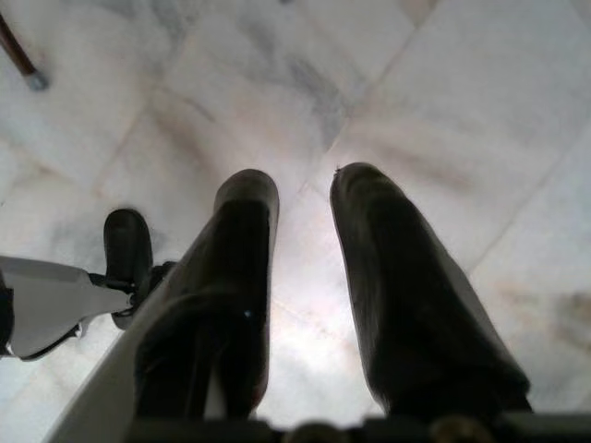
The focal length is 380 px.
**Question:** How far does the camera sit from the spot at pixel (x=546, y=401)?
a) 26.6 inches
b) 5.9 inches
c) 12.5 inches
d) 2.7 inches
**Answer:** a) 26.6 inches

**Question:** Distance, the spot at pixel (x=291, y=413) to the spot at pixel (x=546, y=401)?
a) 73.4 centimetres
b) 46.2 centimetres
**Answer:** b) 46.2 centimetres

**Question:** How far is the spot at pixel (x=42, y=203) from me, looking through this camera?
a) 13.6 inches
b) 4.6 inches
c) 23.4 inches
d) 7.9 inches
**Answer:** c) 23.4 inches

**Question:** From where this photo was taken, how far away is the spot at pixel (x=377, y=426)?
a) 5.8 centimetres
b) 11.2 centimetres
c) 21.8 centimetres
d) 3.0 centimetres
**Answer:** a) 5.8 centimetres

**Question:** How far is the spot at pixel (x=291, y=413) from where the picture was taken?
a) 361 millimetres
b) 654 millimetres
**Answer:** b) 654 millimetres

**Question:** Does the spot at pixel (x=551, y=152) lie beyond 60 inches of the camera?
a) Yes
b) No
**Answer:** b) No

